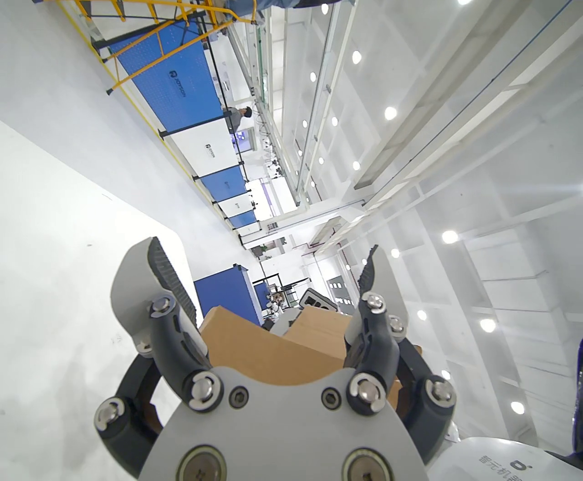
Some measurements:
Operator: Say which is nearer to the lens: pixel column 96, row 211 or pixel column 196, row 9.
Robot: pixel column 96, row 211
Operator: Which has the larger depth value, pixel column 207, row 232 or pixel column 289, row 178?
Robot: pixel column 289, row 178
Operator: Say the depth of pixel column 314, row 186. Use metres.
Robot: 7.3
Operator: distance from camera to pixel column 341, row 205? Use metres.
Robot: 5.5
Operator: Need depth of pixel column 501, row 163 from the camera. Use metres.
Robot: 2.6
